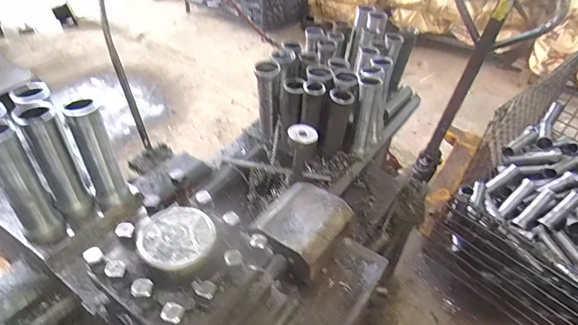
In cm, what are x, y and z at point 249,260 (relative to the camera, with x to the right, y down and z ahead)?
(-4.6, 11.5, 44.2)

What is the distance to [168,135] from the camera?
7.545 feet

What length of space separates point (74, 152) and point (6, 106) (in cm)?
10.7

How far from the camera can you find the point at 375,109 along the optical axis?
865 mm

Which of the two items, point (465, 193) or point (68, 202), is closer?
point (68, 202)

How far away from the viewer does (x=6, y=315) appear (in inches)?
21.52

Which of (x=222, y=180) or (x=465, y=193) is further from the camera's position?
(x=465, y=193)

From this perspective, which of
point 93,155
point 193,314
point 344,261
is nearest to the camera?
point 193,314

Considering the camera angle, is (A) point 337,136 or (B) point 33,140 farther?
(A) point 337,136

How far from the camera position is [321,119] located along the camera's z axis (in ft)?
2.677

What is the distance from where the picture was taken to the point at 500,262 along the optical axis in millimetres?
1301

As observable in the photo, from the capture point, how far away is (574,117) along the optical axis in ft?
5.510

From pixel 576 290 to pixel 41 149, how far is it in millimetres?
1437

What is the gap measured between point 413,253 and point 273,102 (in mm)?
1169

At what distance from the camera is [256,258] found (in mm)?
446

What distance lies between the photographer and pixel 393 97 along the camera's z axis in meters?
1.125

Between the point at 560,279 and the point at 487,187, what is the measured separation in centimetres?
39.4

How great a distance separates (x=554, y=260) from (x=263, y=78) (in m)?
1.068

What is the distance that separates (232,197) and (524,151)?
4.080ft

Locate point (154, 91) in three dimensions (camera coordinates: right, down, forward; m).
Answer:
(-0.965, -0.514, 2.711)

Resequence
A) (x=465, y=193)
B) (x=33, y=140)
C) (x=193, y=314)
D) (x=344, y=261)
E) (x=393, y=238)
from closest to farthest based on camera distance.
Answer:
(x=193, y=314), (x=33, y=140), (x=344, y=261), (x=393, y=238), (x=465, y=193)

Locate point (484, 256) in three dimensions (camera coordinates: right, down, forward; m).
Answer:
(0.686, 0.332, 1.337)

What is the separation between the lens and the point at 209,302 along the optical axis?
387mm
